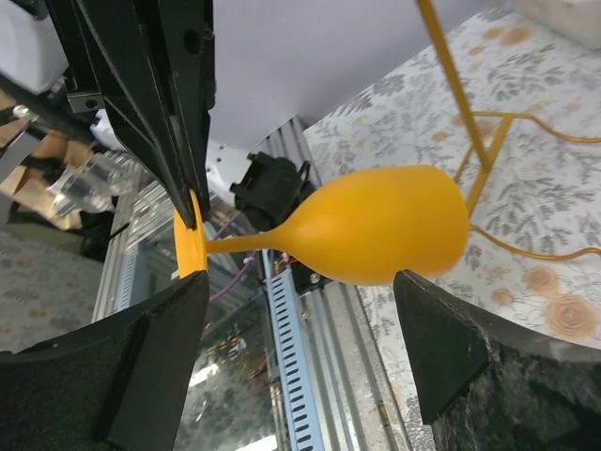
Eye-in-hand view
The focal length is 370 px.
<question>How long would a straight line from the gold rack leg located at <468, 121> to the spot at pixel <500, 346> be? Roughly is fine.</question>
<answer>13 inches</answer>
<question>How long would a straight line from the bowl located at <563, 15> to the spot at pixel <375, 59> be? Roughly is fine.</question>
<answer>13 inches</answer>
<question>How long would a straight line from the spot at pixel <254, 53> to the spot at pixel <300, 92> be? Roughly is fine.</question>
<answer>5 inches</answer>
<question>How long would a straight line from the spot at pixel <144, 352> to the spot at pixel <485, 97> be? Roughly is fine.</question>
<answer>22 inches</answer>
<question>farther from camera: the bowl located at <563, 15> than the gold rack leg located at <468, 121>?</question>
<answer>yes</answer>
